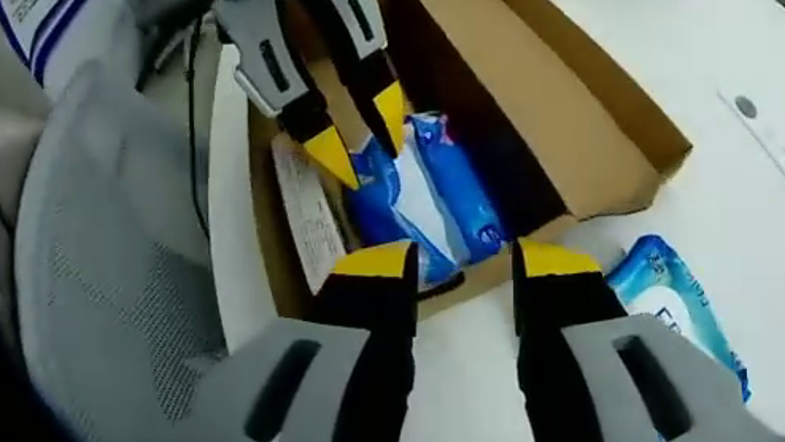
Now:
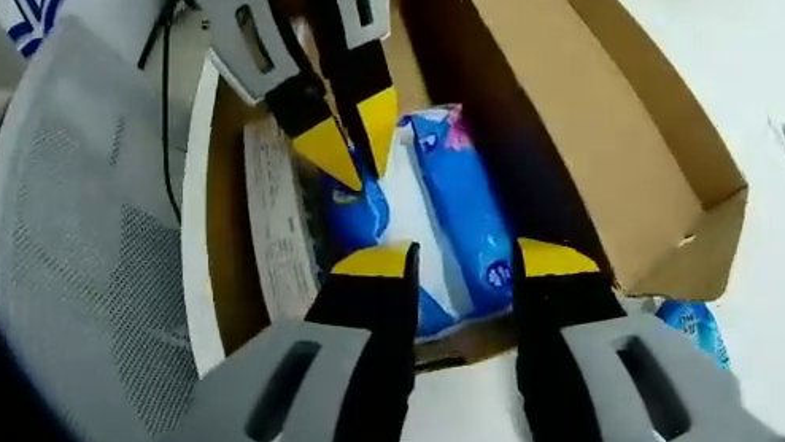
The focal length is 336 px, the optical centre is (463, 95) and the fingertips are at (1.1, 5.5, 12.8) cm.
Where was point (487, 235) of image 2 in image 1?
[478, 206]
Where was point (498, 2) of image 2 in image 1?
[462, 26]
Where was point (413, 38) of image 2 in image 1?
[395, 62]
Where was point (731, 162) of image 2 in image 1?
[676, 130]
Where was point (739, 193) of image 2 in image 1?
[686, 152]
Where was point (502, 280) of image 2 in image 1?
[492, 238]
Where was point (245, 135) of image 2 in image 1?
[273, 140]
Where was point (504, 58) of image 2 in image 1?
[469, 67]
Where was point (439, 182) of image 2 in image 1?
[437, 166]
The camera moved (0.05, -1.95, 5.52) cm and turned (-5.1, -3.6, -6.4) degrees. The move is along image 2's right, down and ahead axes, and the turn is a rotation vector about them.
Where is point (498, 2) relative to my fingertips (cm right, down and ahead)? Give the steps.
Match in image 1: (462, 26)
Lens distortion: small
With the camera's turn undone = (462, 26) rotated by (5.1, 3.6, 6.4) degrees = (493, -4)
Disparity in y = -4 − 2 = -6 px, too small to triangulate
Depth by eye ≈ 20.9 cm
Right of the camera ≈ 2.2 cm
Down from the camera ≈ -6.0 cm
Offset = (right, down, depth) − fingertips = (2.2, -6.0, 20.9) − (1.1, 5.5, 12.8) = (1.1, -11.5, 8.1) cm
Would closing now pinch that exact spot? no
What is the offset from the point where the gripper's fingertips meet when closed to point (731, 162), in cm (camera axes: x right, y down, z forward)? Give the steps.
Match in image 1: (676, 130)
Lens distortion: too large to triangulate
Depth by eye ≈ 17.8 cm
Right of the camera ≈ 19.0 cm
Down from the camera ≈ 4.8 cm
Offset = (right, down, depth) − fingertips = (19.0, 4.8, 17.8) − (1.1, 5.5, 12.8) = (17.9, -0.7, 5.0) cm
Would closing now pinch that exact spot? no
